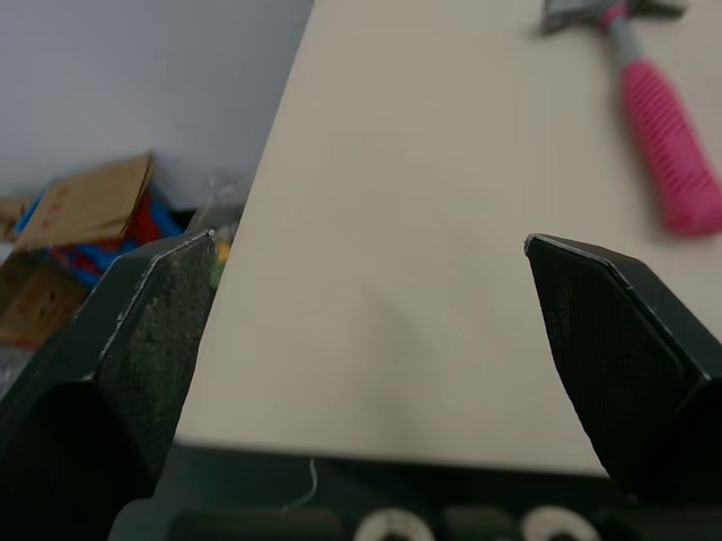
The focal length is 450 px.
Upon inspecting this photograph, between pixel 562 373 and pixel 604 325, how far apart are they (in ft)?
0.059

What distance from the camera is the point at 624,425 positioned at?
66 millimetres

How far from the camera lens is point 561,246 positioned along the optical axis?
8.6 centimetres

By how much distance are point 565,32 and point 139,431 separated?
344mm

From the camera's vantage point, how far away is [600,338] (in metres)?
0.070

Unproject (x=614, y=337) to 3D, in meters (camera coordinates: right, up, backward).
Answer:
(0.039, -0.011, -0.067)

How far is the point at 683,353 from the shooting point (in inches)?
2.22

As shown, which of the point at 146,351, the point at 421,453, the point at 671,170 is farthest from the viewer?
the point at 671,170

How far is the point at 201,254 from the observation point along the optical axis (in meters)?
0.090

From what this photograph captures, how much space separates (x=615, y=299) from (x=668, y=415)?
0.058 ft

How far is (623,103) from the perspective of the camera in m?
0.239

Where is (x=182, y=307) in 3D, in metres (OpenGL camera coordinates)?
(-0.031, -0.007, -0.078)

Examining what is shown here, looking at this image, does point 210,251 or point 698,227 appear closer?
point 210,251

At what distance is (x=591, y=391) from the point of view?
7.3 centimetres

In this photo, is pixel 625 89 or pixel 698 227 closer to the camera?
pixel 698 227

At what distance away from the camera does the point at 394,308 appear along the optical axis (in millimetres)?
188

